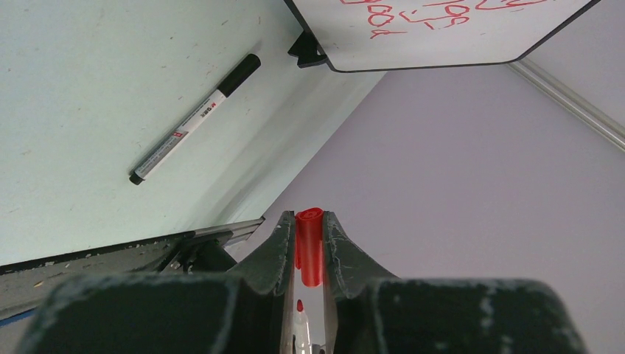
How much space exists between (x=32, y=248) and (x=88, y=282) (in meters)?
0.26

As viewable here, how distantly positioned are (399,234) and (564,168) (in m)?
0.43

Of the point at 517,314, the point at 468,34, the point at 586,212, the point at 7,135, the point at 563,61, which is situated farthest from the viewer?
the point at 586,212

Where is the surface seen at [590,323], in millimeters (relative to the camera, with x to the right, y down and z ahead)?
(635, 336, 724)

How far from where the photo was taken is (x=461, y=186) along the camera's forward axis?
0.79m

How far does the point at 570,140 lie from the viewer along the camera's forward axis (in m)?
0.76

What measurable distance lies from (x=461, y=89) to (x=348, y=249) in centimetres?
83.5

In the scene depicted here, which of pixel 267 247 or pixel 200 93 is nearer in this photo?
pixel 267 247

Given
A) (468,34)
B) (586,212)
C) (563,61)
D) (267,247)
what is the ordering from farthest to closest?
1. (586,212)
2. (563,61)
3. (468,34)
4. (267,247)

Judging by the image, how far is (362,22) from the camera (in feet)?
0.83

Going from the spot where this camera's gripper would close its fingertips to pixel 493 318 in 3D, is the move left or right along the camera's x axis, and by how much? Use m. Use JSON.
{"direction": "right", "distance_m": 0.020}

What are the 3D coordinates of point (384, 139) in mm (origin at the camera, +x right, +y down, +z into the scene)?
(179, -97, 818)

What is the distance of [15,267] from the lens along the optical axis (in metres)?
0.22

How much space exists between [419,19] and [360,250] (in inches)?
8.68

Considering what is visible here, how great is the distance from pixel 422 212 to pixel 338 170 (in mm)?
236

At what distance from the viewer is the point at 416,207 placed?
0.80 m

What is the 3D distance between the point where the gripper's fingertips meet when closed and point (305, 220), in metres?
0.02

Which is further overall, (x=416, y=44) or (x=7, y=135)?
(x=416, y=44)

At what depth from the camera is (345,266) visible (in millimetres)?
80

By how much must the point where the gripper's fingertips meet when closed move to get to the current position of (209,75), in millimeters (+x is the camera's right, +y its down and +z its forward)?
(-78, -97, 91)

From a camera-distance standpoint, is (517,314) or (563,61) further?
(563,61)

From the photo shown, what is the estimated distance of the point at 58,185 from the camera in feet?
0.65

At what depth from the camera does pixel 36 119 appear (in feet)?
0.51

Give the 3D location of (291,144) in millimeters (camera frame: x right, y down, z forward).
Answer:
(-41, -58, 565)

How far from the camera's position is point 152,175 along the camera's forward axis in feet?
0.90

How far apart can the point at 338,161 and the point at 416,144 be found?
0.661ft

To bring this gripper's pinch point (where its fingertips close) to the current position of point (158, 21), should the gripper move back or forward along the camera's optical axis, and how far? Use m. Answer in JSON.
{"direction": "forward", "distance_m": 0.023}
